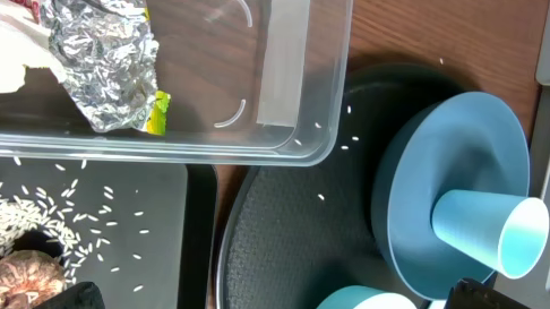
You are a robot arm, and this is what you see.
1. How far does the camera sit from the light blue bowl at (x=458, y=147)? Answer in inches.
15.6 inches
